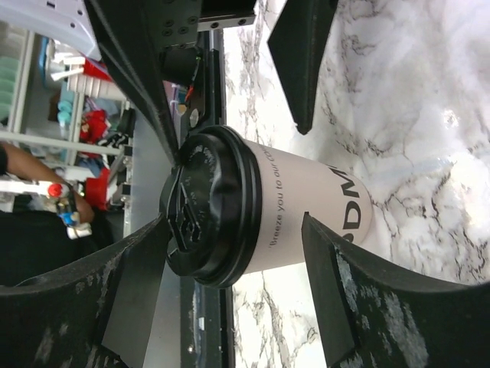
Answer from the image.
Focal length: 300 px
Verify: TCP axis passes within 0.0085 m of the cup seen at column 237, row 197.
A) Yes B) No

B)

